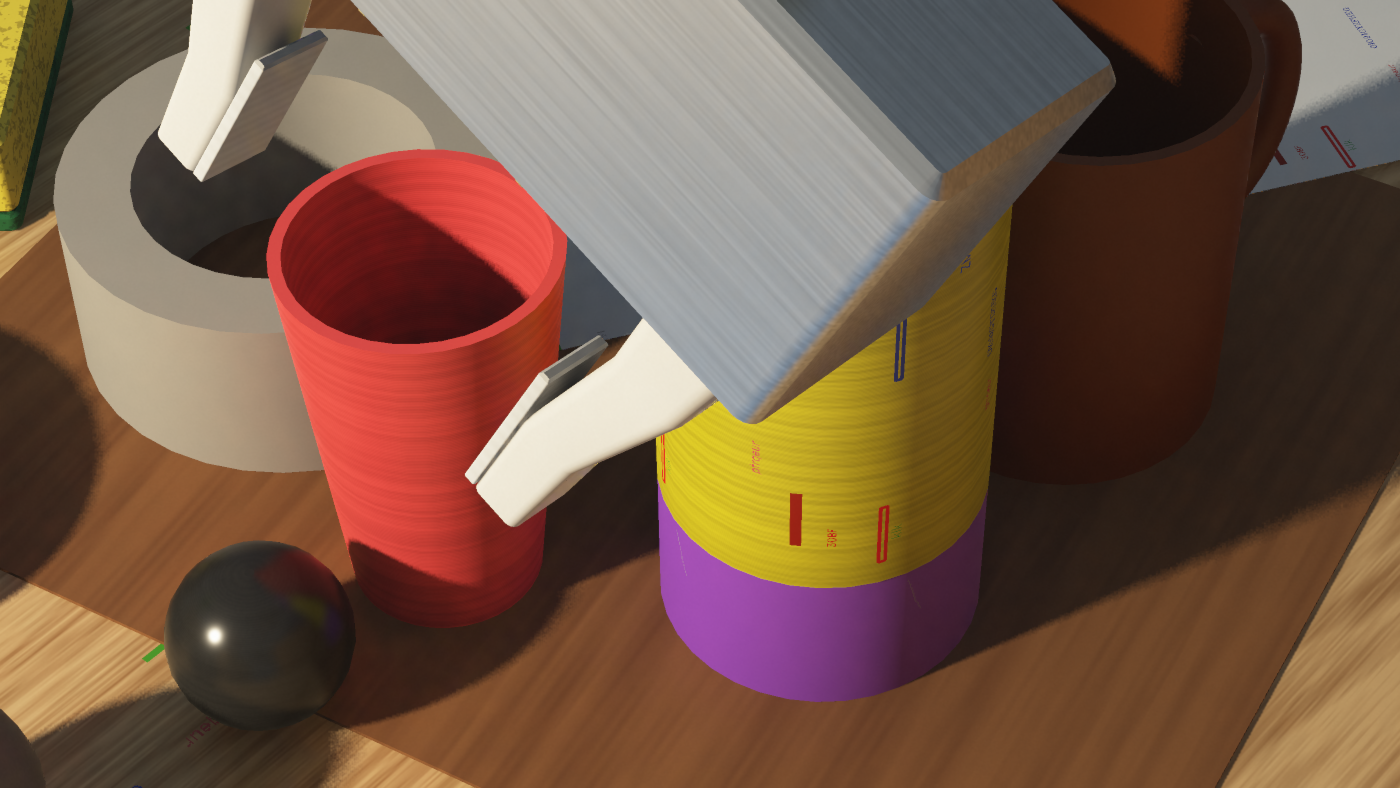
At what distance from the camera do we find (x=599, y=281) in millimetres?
807

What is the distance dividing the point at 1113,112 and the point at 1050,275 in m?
0.079

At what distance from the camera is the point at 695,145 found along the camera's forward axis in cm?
40.9

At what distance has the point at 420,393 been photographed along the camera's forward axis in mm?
657

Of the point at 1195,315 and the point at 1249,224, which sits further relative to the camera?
the point at 1249,224

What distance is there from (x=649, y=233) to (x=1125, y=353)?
323mm

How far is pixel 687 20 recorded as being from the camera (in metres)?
0.401

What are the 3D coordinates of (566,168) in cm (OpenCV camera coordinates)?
(-1.8, -3.1, 42.5)

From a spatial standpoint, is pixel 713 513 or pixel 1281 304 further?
pixel 1281 304

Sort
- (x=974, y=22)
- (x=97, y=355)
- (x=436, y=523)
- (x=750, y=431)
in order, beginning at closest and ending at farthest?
1. (x=974, y=22)
2. (x=750, y=431)
3. (x=436, y=523)
4. (x=97, y=355)

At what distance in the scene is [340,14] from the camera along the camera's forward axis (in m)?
0.886

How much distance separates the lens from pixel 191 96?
0.493 meters

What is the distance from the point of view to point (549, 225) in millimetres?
675

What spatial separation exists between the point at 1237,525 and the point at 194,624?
25.0 centimetres

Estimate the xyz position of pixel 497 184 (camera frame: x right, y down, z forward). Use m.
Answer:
(-0.045, -0.047, 0.689)

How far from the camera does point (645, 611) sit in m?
0.729

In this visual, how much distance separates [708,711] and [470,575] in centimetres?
6.3

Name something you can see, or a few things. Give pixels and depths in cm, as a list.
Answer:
- cup (423, 402): 66.0 cm
